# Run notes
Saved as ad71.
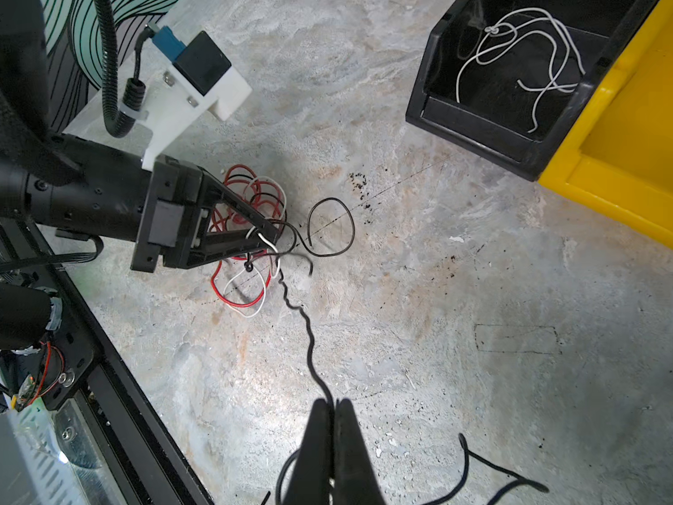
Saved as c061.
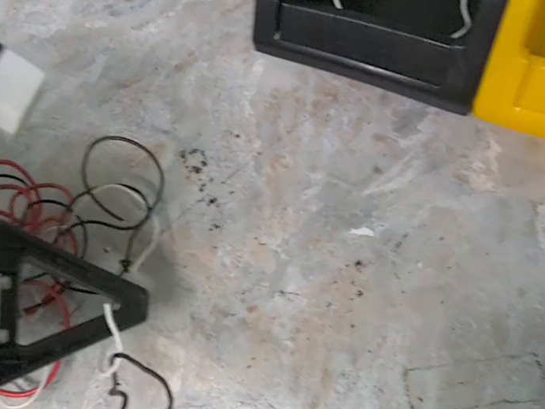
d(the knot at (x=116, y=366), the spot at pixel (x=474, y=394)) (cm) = 18
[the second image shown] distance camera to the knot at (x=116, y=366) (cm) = 28
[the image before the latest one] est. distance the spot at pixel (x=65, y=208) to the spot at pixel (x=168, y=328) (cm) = 17
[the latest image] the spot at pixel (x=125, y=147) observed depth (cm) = 33
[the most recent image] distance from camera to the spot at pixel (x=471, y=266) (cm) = 25
